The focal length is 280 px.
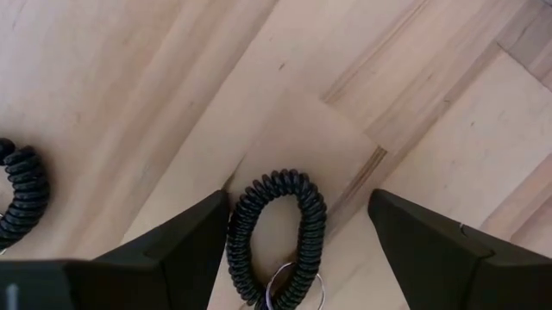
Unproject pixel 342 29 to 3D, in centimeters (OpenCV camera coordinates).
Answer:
(2.0, -3.9, 8.5)

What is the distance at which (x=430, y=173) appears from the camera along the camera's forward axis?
3.84 inches

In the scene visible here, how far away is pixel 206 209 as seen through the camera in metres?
0.085

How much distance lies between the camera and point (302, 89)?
9.0 centimetres

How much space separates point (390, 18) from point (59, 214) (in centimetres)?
13.4

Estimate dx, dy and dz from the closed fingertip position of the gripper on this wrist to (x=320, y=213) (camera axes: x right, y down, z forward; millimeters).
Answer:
(4, -1, -17)

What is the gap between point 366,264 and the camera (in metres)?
0.103

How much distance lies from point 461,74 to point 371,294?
0.087 m

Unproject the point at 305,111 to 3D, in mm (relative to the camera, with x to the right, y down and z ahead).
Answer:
(9, -15, 92)

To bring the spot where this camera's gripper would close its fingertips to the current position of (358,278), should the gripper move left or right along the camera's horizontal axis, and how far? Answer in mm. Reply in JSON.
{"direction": "right", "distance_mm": 20}

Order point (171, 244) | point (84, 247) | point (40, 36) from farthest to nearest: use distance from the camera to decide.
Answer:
1. point (84, 247)
2. point (40, 36)
3. point (171, 244)

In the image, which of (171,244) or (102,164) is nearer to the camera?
(171,244)

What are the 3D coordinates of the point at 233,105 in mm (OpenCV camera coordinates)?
(-15, -17, 92)

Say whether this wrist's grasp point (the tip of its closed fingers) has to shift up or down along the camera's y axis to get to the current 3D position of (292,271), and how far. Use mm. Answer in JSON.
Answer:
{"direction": "down", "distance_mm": 22}

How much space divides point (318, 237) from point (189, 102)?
0.205ft

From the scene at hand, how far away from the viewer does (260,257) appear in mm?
101

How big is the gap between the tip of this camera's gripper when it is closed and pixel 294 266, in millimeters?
23

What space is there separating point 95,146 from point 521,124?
145 mm

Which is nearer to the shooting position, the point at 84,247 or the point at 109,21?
the point at 109,21

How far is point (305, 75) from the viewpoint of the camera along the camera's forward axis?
89 mm

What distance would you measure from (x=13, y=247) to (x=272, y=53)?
123mm

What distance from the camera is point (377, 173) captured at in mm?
98

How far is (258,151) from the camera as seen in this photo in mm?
91

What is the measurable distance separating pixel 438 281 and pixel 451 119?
0.170 feet

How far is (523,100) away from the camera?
0.090 metres

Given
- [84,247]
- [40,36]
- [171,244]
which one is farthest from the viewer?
[84,247]

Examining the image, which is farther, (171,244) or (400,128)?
(400,128)
